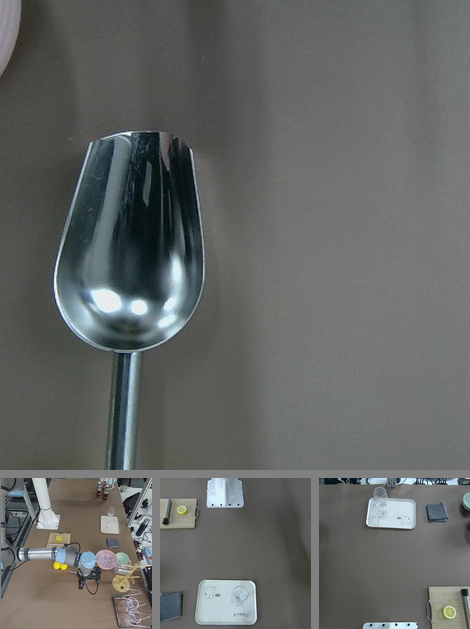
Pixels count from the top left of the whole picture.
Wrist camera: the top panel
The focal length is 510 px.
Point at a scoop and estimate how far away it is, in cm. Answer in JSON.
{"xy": [131, 255], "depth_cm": 33.8}
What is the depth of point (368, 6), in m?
0.349
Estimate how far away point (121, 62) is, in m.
0.357
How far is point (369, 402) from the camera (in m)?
0.376
